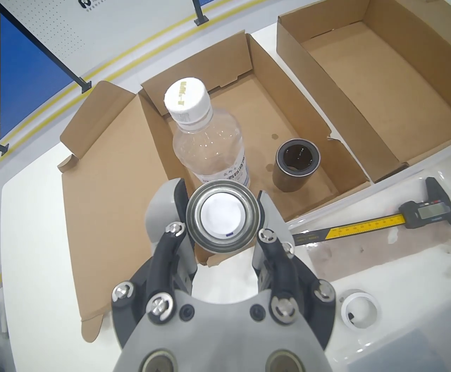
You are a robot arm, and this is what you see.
### Judging by the image, how wide do you think the white cap is (centimetres)?
Roughly 3cm.

### Who is nearer to the camera, the white cap or the yellow-and-black digital caliper?
The white cap is in front.

